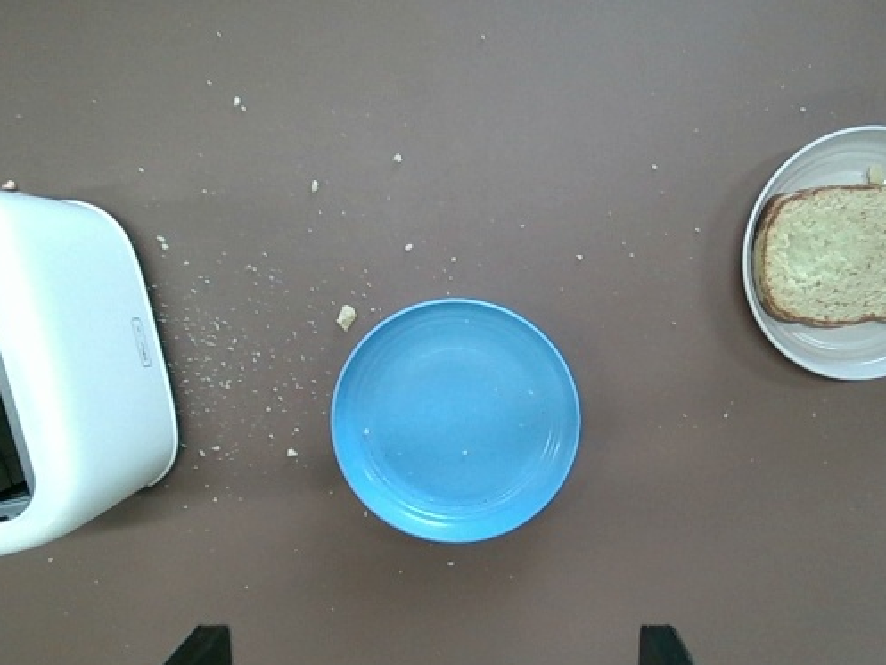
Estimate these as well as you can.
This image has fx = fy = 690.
1. How far in front of the end effector tip, along its axis, is the white toaster near <31, 325>? A rough figure will do.
Roughly 24 cm ahead of the tips.
2. How far in front of the end effector tip, along its axis, is the blue plate near <453, 416>? A rough figure will do.
Roughly 40 cm ahead of the tips.
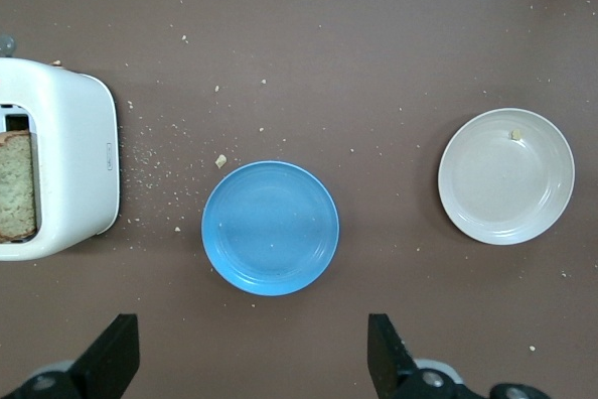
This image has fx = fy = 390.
3. How far in front of the end effector tip, along its axis, is the toaster near <1, 94>? A rough figure will do.
Roughly 26 cm ahead of the tips.
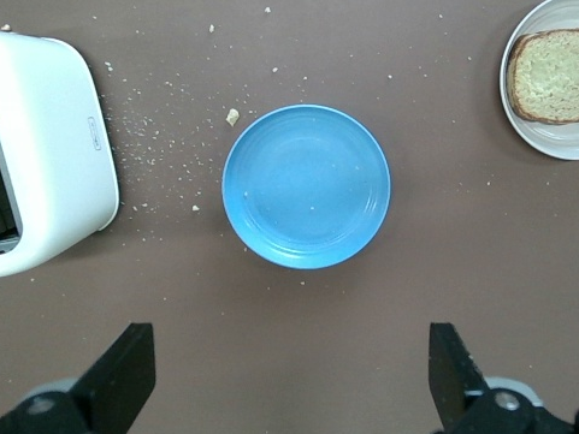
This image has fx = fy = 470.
4. How far in front of the end effector tip, along its axis, is the toaster near <18, 114>? A rough figure will do.
Roughly 24 cm ahead of the tips.
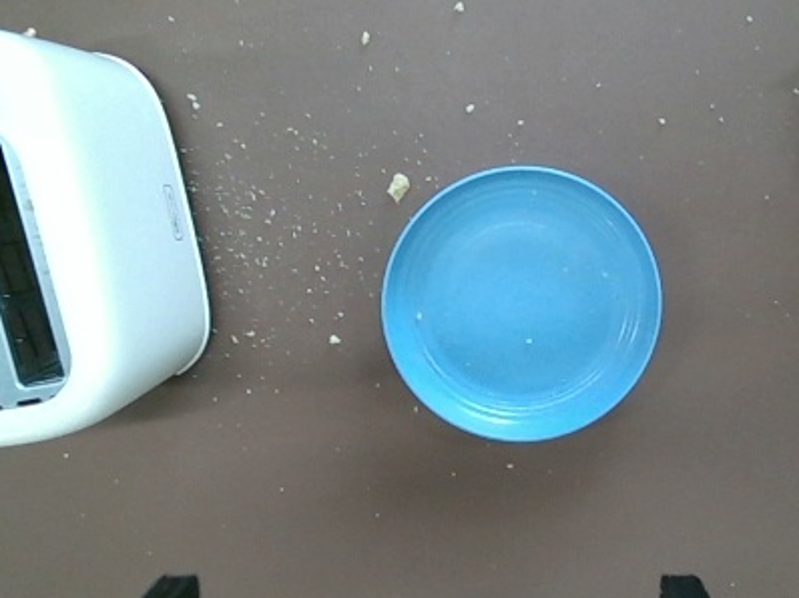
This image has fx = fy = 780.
5. How far in front of the end effector tip, along its axis, is the blue plate near <522, 297>? A rough figure will do.
Roughly 41 cm ahead of the tips.
